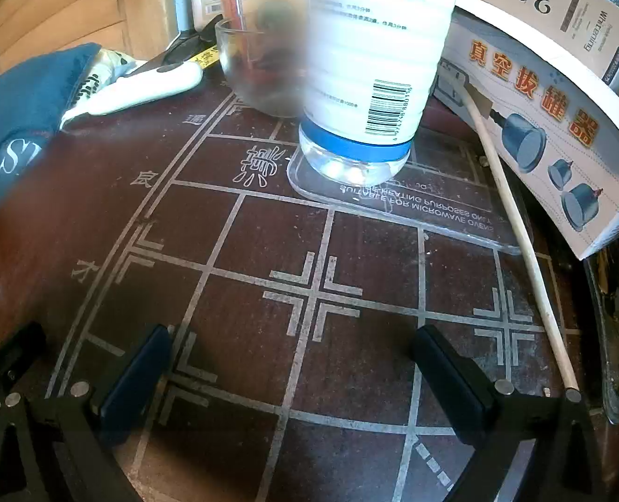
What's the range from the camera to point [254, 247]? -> 12.1 cm.
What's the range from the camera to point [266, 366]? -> 9.4 cm.
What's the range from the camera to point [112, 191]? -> 13.5 cm.
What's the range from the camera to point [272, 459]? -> 7.5 cm.
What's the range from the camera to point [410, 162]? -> 16.2 cm.
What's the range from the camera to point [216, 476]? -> 6.9 cm.
